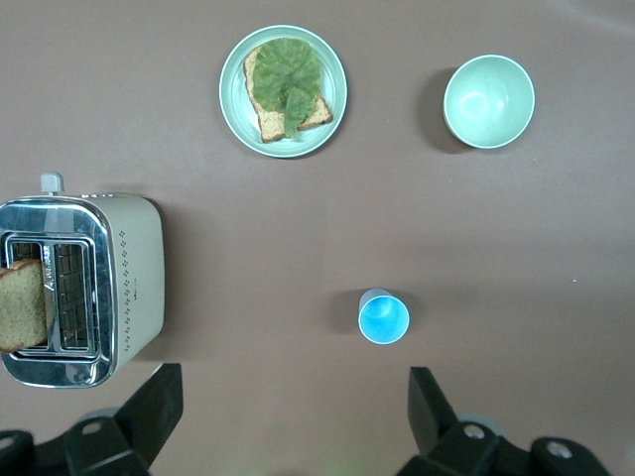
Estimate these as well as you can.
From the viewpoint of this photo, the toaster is 476 mm away.
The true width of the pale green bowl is 133 mm.
